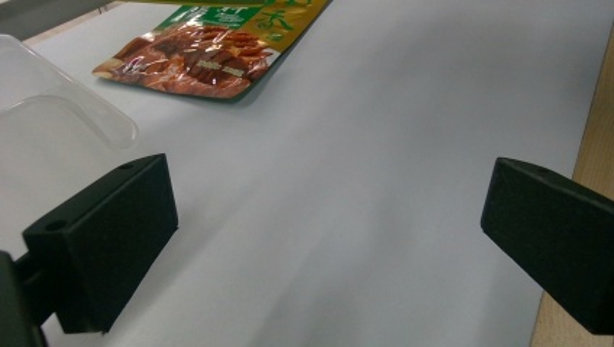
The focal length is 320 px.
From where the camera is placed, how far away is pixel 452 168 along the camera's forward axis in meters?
0.19

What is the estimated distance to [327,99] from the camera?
239 mm

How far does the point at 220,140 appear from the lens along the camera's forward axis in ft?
0.72

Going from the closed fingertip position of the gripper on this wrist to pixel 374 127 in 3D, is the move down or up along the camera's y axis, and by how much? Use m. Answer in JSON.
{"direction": "up", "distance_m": 0.033}

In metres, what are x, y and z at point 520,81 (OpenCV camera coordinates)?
(0.160, -0.069, 0.233)

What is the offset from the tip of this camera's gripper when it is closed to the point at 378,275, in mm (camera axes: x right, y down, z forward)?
(24, 46, 36)

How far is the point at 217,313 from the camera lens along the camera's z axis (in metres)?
0.14

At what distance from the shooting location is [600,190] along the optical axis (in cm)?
16.8

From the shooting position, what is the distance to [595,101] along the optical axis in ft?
0.69

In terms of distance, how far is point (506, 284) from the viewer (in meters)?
0.14

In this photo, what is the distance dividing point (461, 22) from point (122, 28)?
1.199 feet

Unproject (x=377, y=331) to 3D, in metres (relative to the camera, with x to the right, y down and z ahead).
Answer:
(0.030, 0.067, 0.132)

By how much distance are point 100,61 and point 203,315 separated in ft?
0.95

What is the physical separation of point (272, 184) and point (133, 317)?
0.10 m

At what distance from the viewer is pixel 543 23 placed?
28.0 centimetres

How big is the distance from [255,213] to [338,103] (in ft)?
0.36

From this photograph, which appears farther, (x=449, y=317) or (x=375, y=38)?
(x=375, y=38)

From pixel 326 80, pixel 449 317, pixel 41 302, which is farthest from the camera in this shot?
pixel 326 80

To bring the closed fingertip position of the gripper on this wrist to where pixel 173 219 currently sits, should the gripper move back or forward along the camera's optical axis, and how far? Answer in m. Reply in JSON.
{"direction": "back", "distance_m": 0.028}

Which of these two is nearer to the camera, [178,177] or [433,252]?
[433,252]

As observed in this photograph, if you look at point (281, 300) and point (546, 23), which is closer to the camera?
point (281, 300)

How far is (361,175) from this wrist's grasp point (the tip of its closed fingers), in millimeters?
80

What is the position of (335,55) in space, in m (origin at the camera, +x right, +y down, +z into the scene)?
(0.025, -0.105, 0.278)

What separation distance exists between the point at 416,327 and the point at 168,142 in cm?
19.1

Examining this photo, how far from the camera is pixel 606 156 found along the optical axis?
0.18m

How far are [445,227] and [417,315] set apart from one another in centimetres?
4.9

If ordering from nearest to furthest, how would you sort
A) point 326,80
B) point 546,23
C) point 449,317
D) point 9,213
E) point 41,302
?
point 41,302 → point 449,317 → point 9,213 → point 326,80 → point 546,23
